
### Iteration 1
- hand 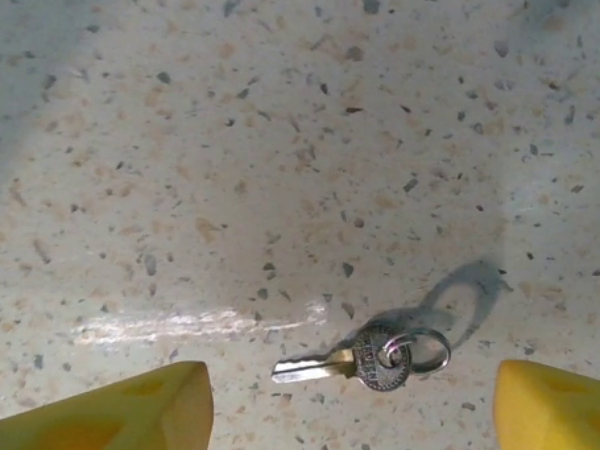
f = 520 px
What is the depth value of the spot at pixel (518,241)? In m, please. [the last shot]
0.111 m


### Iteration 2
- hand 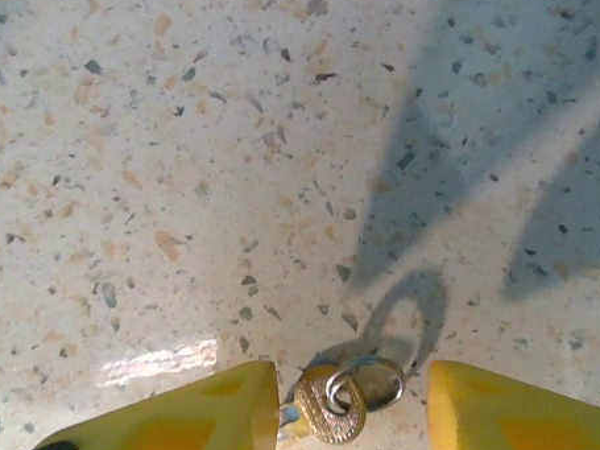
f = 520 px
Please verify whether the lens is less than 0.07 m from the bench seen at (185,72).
no

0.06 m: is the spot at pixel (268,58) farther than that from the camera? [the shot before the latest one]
yes

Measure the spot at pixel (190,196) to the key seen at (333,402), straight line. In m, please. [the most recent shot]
0.048 m


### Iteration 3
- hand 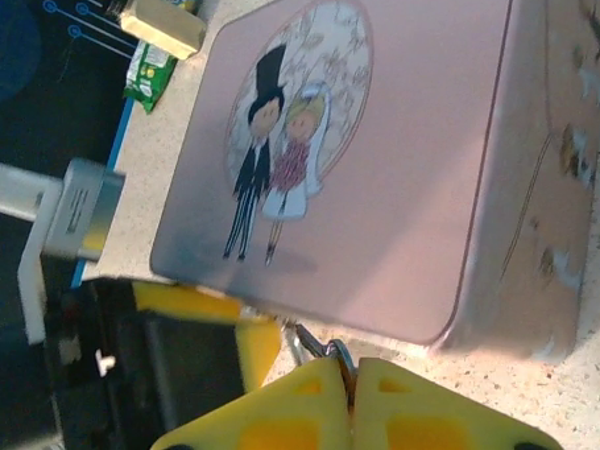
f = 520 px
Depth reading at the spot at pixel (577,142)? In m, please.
0.200 m


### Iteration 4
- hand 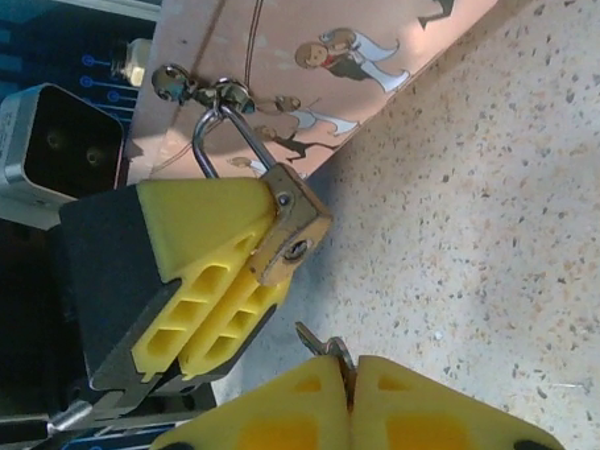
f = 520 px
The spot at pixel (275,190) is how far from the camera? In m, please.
0.159 m

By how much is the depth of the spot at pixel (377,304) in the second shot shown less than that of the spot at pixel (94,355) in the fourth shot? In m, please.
0.048 m

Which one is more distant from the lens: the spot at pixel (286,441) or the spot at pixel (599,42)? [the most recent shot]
the spot at pixel (599,42)

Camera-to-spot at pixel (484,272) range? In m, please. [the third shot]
0.154 m

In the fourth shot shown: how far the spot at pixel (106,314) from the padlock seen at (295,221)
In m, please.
0.058 m

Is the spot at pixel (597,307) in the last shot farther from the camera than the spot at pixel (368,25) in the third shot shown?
no

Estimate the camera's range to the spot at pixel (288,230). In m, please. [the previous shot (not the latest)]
0.226 m

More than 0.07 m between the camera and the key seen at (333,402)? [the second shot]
yes

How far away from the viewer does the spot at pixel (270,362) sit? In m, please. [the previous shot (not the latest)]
0.240 m

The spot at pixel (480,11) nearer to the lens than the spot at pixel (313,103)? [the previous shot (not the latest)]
yes

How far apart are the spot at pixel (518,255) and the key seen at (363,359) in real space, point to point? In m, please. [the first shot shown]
0.043 m

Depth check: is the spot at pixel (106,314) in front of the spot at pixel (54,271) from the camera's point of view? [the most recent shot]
yes

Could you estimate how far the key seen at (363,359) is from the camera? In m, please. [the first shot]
0.122 m

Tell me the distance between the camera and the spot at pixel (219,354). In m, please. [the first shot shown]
0.130 m

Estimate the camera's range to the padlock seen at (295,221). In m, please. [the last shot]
0.153 m

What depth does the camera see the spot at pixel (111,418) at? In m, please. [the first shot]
0.076 m

